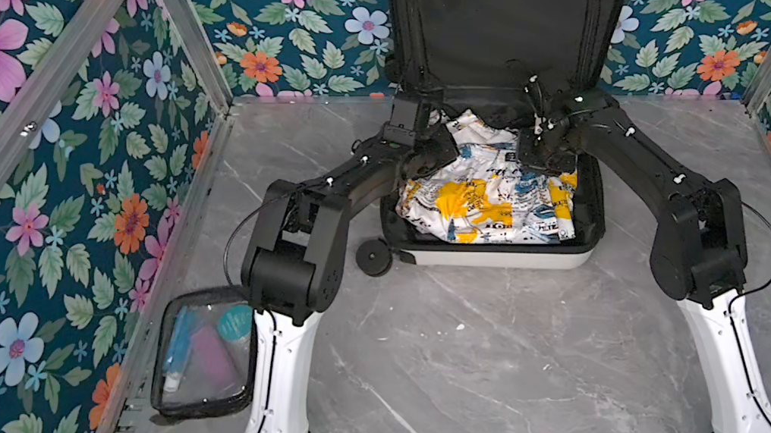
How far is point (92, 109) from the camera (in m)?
0.853
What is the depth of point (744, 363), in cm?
64.0
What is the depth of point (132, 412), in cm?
85.0
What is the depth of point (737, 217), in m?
0.624
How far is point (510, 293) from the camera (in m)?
0.939
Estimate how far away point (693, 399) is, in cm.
83.6
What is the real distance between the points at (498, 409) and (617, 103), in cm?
48.0
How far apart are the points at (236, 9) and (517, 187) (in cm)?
64.5
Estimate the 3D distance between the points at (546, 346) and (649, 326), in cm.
17.7
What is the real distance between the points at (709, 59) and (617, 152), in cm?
62.1
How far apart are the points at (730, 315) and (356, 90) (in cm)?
87.1
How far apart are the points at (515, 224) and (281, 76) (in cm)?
62.9
